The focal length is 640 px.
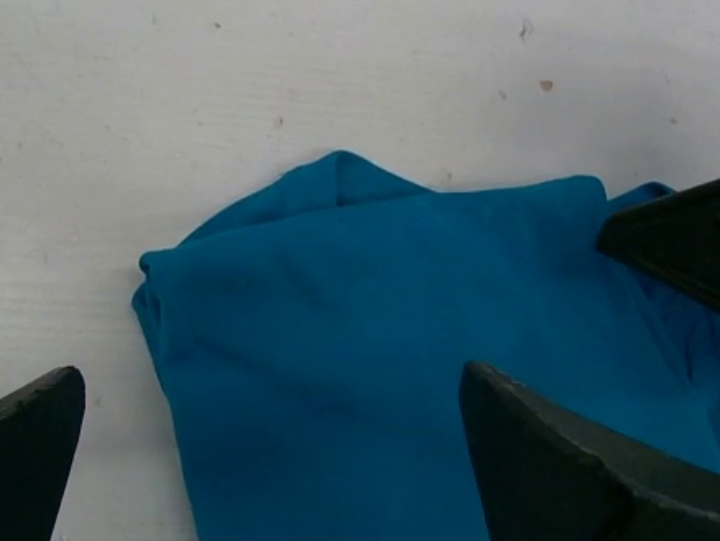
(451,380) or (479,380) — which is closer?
(479,380)

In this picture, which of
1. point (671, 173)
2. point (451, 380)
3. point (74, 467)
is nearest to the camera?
point (74, 467)

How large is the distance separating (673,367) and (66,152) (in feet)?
0.831

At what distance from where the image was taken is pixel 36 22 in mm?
227

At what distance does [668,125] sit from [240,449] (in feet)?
0.826

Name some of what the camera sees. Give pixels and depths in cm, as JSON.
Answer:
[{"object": "shirt", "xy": [429, 413], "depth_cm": 23.7}]

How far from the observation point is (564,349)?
25.8cm

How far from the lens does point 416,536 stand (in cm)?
23.3

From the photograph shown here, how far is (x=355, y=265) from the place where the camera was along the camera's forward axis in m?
0.235

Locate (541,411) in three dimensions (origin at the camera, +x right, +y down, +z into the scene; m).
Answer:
(0.031, 0.024, 0.113)

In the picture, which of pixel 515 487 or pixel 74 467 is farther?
pixel 74 467

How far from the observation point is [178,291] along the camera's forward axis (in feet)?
0.687

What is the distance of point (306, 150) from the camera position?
0.839ft

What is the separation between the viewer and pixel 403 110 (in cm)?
27.3

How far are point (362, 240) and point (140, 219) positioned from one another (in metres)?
0.082

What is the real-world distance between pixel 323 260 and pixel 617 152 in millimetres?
162

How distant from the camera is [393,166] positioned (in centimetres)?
26.8

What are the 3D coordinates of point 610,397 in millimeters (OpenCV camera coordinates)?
(98, 50, 260)
